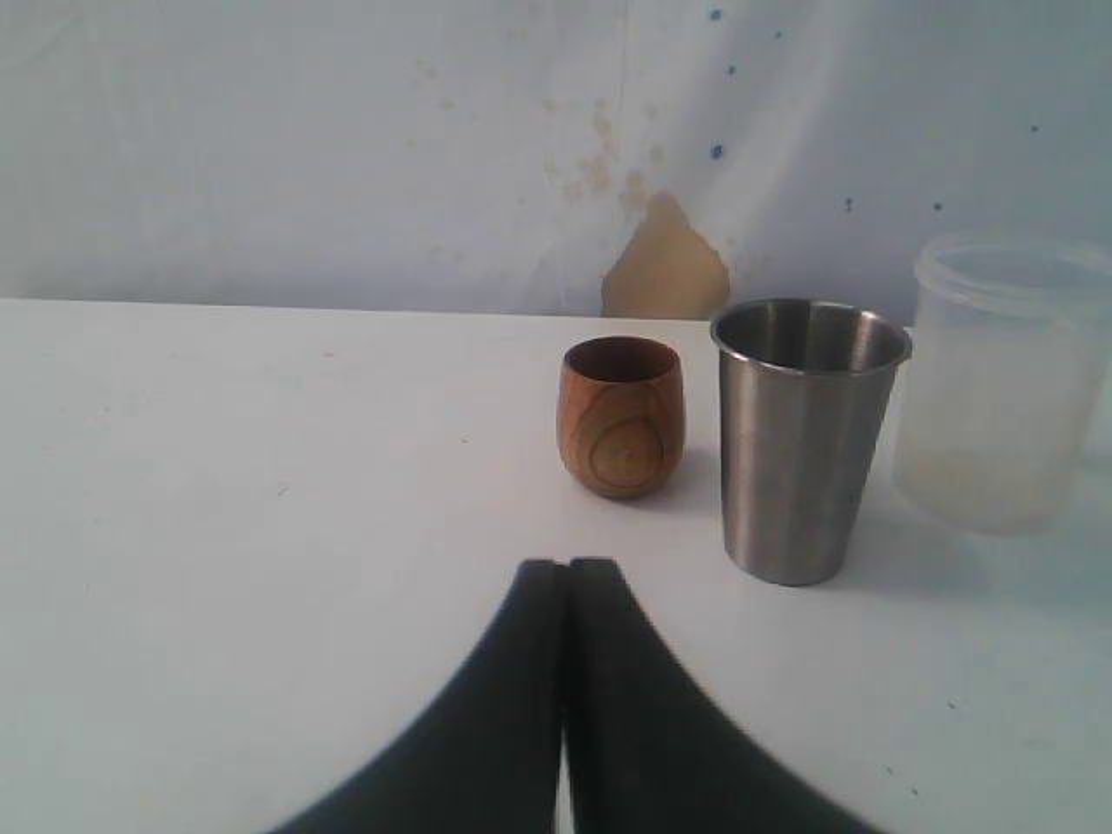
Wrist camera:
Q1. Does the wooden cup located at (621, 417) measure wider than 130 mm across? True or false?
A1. False.

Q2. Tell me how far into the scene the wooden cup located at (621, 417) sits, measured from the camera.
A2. 460 mm.

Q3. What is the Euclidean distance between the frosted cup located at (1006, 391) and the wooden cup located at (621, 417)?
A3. 192 mm.

